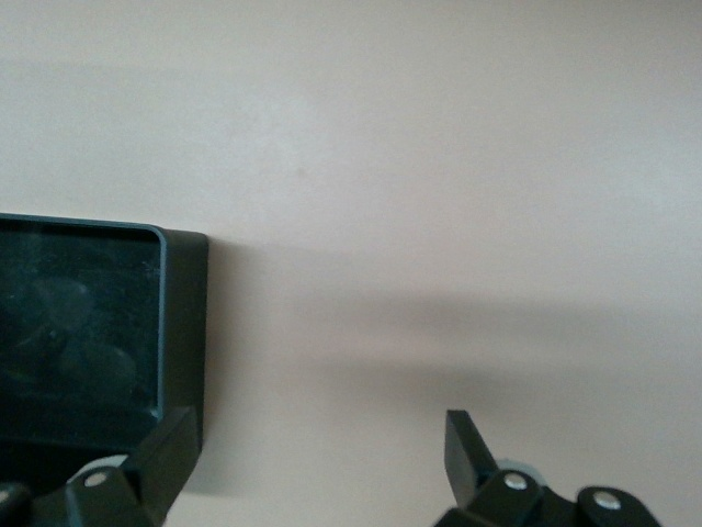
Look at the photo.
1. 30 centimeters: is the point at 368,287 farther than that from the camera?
yep
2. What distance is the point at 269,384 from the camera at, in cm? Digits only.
40.6
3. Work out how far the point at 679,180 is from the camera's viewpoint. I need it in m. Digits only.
0.369
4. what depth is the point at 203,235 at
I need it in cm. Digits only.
38.7
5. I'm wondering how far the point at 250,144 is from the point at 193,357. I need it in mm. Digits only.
196
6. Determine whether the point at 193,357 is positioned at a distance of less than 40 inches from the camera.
yep
